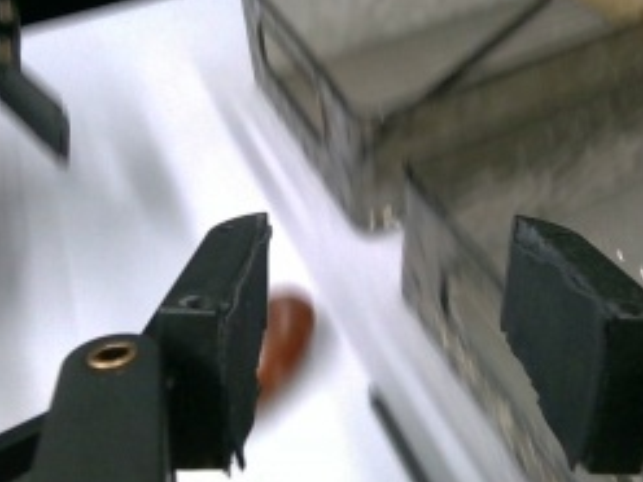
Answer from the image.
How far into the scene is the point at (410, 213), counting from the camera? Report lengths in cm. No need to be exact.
Maybe 20cm.
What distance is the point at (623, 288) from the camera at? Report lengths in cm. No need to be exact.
Maybe 7cm.
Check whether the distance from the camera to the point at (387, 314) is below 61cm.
yes
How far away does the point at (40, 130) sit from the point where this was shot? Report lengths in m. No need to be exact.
Its depth is about 0.23m.
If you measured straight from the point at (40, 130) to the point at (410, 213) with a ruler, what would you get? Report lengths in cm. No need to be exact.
Looks like 16cm.
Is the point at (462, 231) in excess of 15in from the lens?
no
